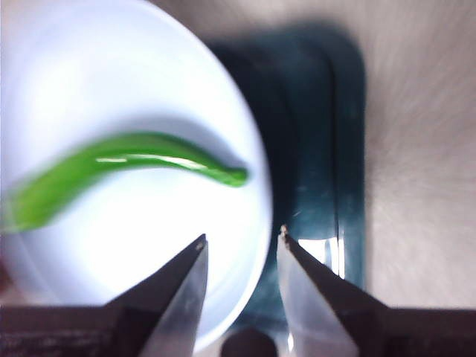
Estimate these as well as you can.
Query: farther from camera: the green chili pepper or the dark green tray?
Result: green chili pepper
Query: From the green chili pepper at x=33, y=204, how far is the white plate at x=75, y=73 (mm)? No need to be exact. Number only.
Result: 85
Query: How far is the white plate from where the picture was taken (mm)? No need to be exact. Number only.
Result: 203
